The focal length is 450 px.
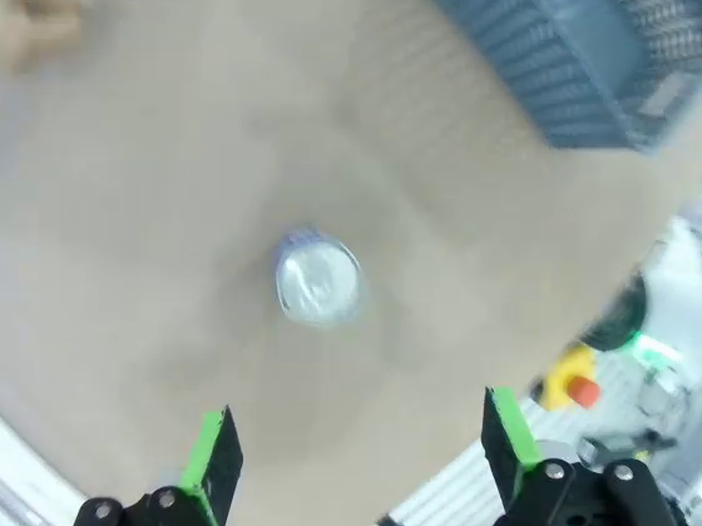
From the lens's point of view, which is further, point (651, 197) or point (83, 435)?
point (651, 197)

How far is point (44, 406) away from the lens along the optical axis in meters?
0.36

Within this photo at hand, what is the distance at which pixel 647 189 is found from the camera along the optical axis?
1.438ft

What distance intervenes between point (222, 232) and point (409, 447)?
275mm

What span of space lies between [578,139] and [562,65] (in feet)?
0.28

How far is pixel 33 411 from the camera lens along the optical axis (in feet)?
1.17

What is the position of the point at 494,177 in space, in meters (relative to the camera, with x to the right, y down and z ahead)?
(0.132, -0.079, 0.402)

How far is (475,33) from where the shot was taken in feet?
1.16

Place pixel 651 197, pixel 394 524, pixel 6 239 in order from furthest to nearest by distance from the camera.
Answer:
1. pixel 394 524
2. pixel 651 197
3. pixel 6 239

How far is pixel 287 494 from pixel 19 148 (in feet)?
1.37

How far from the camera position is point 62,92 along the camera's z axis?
32.1 cm

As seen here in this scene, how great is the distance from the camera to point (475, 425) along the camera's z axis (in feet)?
1.45

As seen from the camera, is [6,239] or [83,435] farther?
[83,435]

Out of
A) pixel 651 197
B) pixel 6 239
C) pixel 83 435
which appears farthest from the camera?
pixel 651 197

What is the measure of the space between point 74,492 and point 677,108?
2.254 feet

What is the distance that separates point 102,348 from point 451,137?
366 mm

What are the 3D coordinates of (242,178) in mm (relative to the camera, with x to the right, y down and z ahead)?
(-89, -70, 363)

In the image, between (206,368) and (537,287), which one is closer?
(206,368)

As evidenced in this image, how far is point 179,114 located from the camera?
0.34m

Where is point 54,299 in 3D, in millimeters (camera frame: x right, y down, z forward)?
(-265, 32, 348)

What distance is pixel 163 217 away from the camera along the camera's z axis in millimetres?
356

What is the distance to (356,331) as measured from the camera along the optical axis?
40.2 cm

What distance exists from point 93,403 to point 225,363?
0.14 metres
